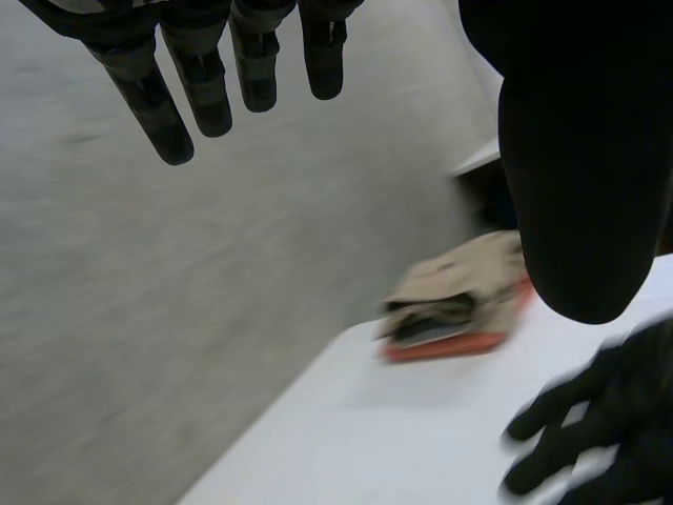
1. If I'm looking through this camera, how far away is the spot at column 46, row 144?
[A] 1.27 m
[B] 0.62 m
B
2. Quick one: the spot at column 443, row 44 nearer the lens than the spot at column 269, row 484?
[A] Yes
[B] No
B
3. Can you tell how far the spot at column 427, row 62 is from the camera?
[A] 1.08 m
[B] 1.84 m
B
4. Camera-to-spot at column 466, row 216 range?
[A] 1.71 m
[B] 1.07 m
[C] 4.39 m
[D] 2.74 m
A
